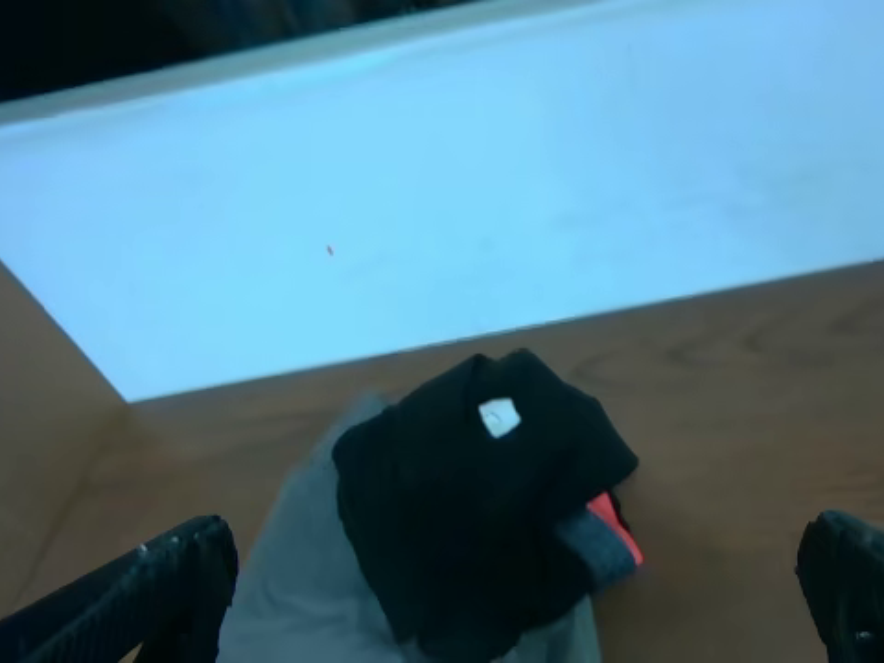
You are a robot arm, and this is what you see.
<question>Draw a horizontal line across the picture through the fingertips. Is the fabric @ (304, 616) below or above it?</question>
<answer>Below</answer>
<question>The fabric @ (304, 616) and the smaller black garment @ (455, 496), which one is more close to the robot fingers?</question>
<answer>The smaller black garment</answer>
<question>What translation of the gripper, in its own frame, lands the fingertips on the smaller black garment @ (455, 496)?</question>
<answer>0.048 m to the left, 0.236 m down, 0.278 m forward</answer>
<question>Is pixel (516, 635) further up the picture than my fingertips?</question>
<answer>No</answer>
